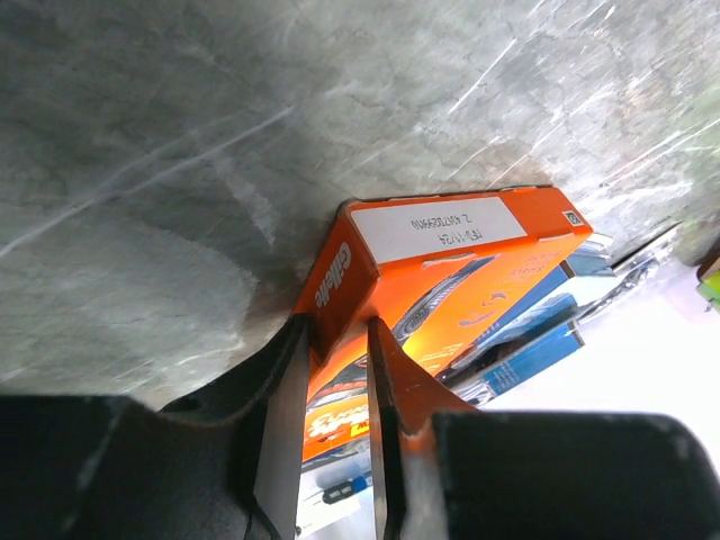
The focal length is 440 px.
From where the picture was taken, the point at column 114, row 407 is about 3.3 cm away.
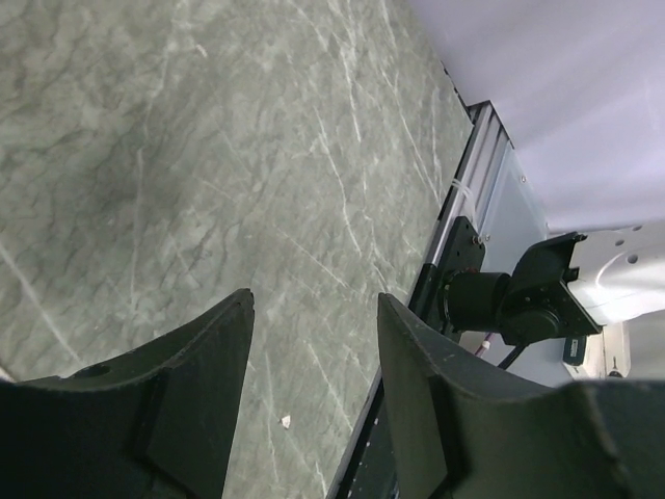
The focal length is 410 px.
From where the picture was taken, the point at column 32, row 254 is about 19.7 cm away.
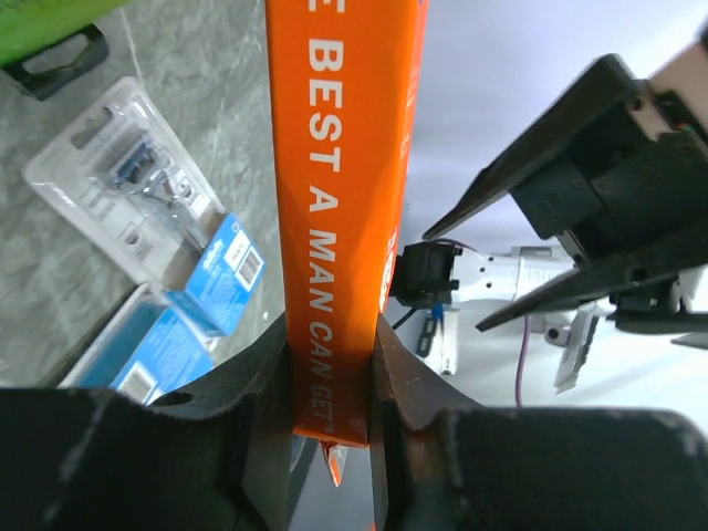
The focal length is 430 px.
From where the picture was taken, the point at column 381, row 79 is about 7.4 cm away.
